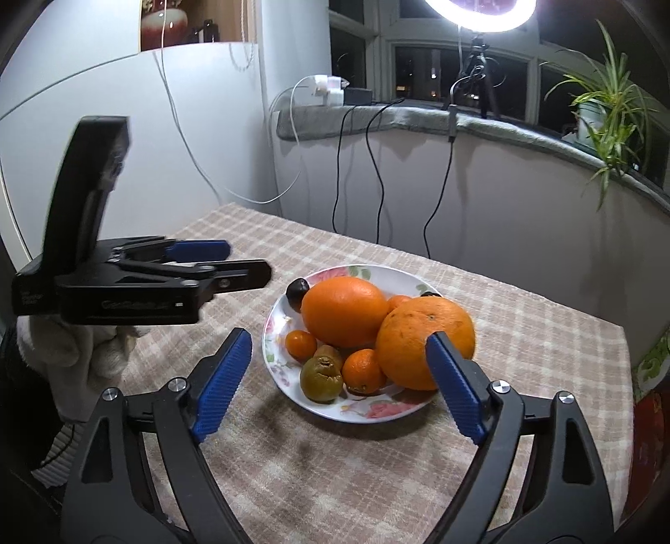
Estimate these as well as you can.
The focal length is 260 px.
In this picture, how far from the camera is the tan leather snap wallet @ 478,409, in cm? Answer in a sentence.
I'd need a view that shows the tan leather snap wallet, and this one doesn't.
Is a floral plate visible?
yes
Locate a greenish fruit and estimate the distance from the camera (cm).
320,378, 17.0cm
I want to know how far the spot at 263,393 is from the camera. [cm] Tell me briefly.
About 20.2cm from the camera.
